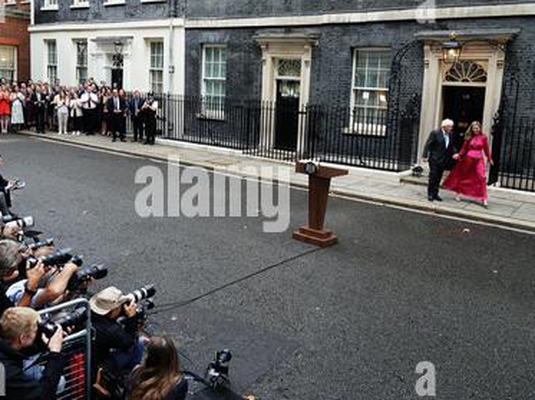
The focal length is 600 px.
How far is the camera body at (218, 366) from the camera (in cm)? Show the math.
Edges: (220, 349), (216, 389)
True size: about 31.3 cm
Apparent size = sqrt((220 - 216)^2 + (389 - 349)^2) = 40 px
Depth = focal length * true size / apparent size = 600 * 31.3 / 40 = 469.5 cm
